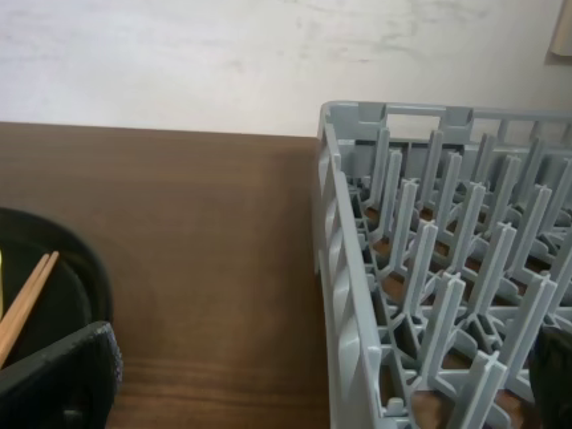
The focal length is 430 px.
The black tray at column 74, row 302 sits 29.2 centimetres from the gripper's fingertips.
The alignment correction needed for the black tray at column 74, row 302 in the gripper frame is 18.5 centimetres to the left and 13.7 centimetres down.
